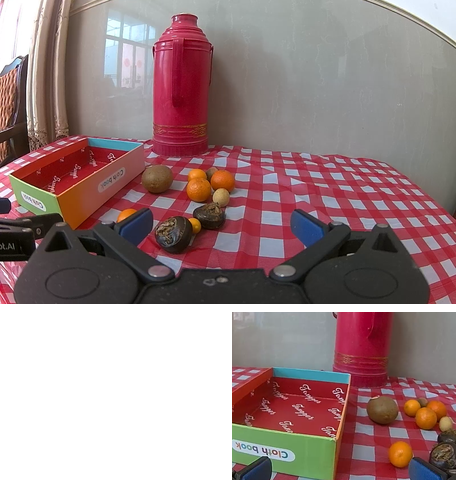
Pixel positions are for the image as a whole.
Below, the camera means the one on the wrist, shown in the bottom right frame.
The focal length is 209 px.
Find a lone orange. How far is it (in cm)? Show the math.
Position in the image: (400, 454)
Endpoints: (393, 465), (407, 442)
Size in pixels = √((407 − 393)² + (465 − 442)²) = 27 px
Real size ≈ 3.3 cm
Distance from the camera = focal length × real size / size in pixels = 209 × 3.3 / 27 = 25.5 cm
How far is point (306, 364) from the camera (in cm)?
65.8
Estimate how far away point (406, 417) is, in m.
0.38
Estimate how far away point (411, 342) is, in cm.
59.5
